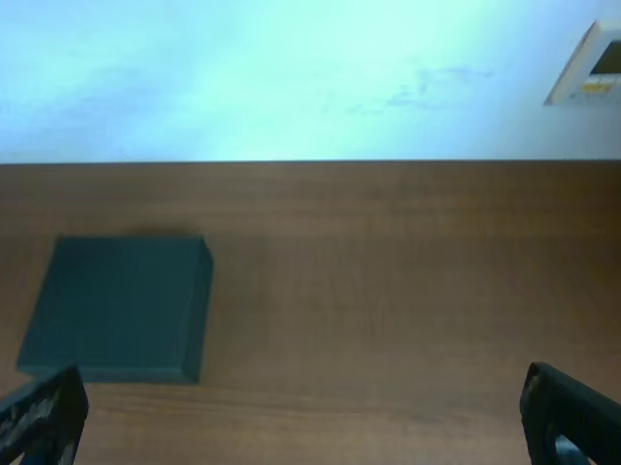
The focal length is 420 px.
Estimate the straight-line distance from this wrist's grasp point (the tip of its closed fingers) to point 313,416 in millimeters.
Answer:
488

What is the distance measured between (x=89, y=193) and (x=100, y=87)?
0.20m

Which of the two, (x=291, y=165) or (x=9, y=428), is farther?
(x=291, y=165)

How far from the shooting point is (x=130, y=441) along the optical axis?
527mm

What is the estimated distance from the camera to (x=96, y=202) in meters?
0.71

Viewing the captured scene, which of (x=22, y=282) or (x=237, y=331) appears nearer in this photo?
(x=237, y=331)

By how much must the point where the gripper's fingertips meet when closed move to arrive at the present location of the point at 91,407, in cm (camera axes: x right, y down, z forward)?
(-4.6, 0.3, -0.7)

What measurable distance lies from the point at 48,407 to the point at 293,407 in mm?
511

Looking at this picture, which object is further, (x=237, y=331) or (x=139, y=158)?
(x=139, y=158)

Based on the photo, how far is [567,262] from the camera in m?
0.64

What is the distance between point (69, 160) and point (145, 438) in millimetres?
497

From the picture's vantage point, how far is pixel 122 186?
725 mm

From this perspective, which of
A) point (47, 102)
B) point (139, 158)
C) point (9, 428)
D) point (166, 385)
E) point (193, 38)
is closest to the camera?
point (9, 428)

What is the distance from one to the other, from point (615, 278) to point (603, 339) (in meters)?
0.10

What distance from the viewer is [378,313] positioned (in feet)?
1.99

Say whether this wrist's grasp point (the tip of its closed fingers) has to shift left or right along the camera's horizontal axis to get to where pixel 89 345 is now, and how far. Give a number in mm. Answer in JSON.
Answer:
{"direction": "left", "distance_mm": 267}

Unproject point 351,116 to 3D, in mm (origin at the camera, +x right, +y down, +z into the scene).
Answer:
(62, -178, 645)

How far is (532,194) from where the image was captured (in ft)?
2.31

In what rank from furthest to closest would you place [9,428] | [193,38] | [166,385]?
[166,385], [193,38], [9,428]

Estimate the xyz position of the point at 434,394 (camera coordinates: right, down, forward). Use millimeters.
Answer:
(162, 213, 550)

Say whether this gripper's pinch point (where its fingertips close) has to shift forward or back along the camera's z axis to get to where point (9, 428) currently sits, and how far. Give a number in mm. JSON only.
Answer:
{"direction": "back", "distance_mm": 26}

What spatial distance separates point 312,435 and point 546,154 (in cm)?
59.7

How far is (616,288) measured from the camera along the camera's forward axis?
2.035 feet

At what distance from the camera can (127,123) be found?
25.87 inches

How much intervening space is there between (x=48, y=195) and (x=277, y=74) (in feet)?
1.51

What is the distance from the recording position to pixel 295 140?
69.3 cm

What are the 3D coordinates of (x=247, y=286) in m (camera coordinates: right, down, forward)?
(-0.094, 0.080, 0.630)
